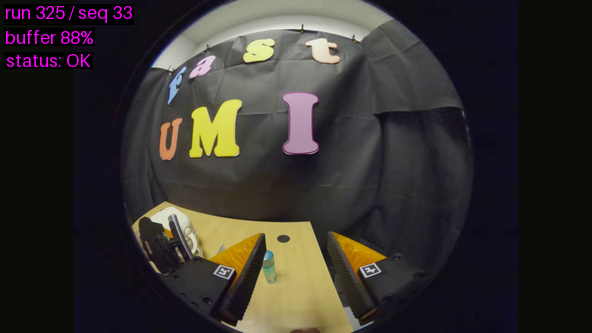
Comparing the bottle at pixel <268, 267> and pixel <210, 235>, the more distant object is pixel <210, 235>.
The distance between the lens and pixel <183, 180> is 68 cm.
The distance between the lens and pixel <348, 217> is 78 cm.
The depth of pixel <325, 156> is 70 cm.
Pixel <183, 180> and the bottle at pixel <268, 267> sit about 78 cm from each other.
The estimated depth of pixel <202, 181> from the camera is 67 cm.
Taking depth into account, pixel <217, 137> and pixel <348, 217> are 88 cm apart.
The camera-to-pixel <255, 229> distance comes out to 63 cm.
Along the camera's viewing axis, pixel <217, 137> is 65 cm out.
